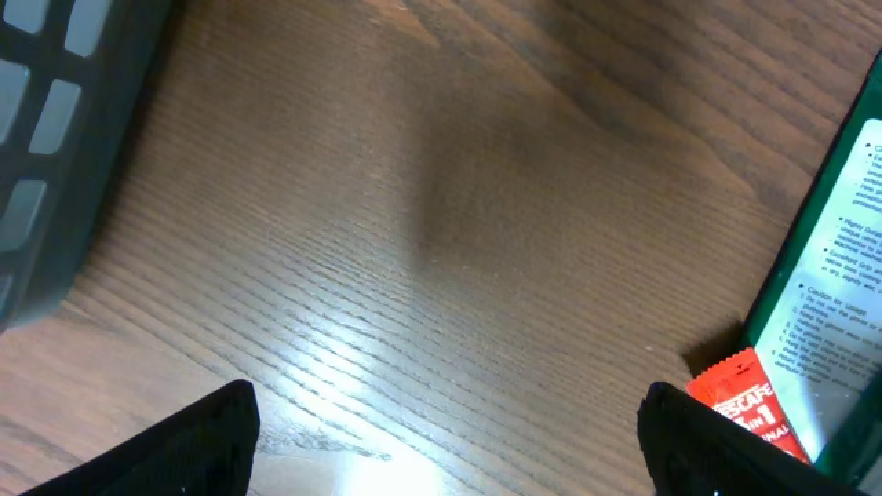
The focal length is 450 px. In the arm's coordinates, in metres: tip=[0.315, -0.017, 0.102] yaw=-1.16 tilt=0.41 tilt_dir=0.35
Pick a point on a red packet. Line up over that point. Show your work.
Red packet: at (733, 387)
Spot straight below the gripper: (436, 312)
Error right in the image ≈ 0.128 m
Error up in the image ≈ -0.030 m
Image right, in the arm's axes = (cos(yaw), sin(yaw)) = (cos(-1.16), sin(-1.16)) = (0.399, -0.917)
Image up, in the arm's axes = (-sin(yaw), cos(yaw)) = (0.917, 0.399)
Move = error right × image right + error up × image up = 0.128 × (0.399, -0.917) + (-0.030) × (0.917, 0.399) = (0.024, -0.129) m
Target = tip + move = (0.315, -0.017) + (0.024, -0.129) = (0.339, -0.146) m
Length of the move = √(0.024² + (-0.129)²) = 0.131 m
Lined up to begin with (within 0.02 m)? 0.131 ≥ 0.02, so no
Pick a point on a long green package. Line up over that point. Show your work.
Long green package: at (813, 324)
Spot straight below the gripper: (436, 312)
Error right in the image ≈ 0.166 m
Error up in the image ≈ -0.002 m
Image right, in the arm's axes = (cos(yaw), sin(yaw)) = (cos(-1.16), sin(-1.16)) = (0.399, -0.917)
Image up, in the arm's axes = (-sin(yaw), cos(yaw)) = (0.917, 0.399)
Move = error right × image right + error up × image up = 0.166 × (0.399, -0.917) + (-0.002) × (0.917, 0.399) = (0.064, -0.153) m
Target = tip + move = (0.315, -0.017) + (0.064, -0.153) = (0.379, -0.170) m
Length of the move = √(0.064² + (-0.153)²) = 0.166 m
Lined up to begin with (within 0.02 m)? 0.166 ≥ 0.02, so no
